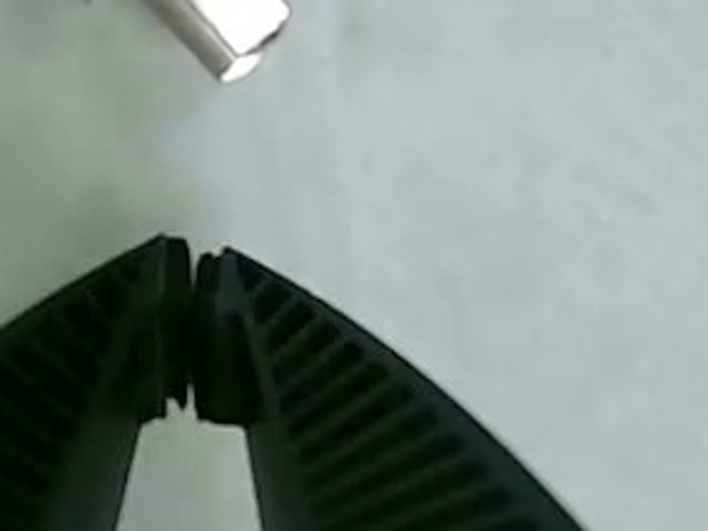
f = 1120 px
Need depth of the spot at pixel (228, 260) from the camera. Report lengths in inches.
~4.7 inches.

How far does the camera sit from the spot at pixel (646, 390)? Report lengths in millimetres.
~139 millimetres.

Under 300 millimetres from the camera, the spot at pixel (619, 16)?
Yes.

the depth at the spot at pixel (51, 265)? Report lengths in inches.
~4.8 inches.

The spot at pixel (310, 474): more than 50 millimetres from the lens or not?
Yes.

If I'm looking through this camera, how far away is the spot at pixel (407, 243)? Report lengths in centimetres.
~12.8 centimetres.

